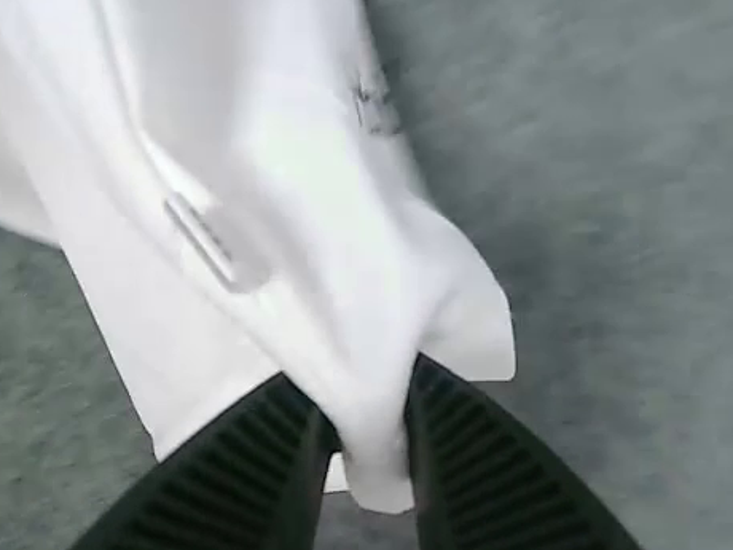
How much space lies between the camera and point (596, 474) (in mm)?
314

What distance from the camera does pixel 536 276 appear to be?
0.28 m

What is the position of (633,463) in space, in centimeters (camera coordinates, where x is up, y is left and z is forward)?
(-8.5, -12.0, 31.9)

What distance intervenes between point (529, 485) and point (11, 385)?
198mm

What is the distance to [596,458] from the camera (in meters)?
0.31

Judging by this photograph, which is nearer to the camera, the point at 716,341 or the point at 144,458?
the point at 144,458

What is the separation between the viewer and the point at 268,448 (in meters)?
0.10

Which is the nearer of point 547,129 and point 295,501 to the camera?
point 295,501

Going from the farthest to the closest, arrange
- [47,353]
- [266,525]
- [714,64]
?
[714,64], [47,353], [266,525]

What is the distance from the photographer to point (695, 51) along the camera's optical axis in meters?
0.28

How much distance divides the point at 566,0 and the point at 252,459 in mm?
218

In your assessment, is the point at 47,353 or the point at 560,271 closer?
the point at 47,353

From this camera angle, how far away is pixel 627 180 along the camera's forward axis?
0.928 ft

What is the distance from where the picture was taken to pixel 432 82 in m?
0.25

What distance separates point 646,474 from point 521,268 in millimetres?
122

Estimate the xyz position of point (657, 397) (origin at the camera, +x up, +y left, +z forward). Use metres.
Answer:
(-0.055, -0.130, 0.315)

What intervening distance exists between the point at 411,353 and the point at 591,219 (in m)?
0.18

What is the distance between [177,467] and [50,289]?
0.518 feet

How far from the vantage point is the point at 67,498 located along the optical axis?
25.4 cm

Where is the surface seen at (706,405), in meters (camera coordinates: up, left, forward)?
(-0.060, -0.157, 0.324)

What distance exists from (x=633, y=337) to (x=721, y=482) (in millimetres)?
97

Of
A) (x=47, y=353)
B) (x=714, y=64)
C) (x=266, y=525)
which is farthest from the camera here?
(x=714, y=64)

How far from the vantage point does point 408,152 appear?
255mm
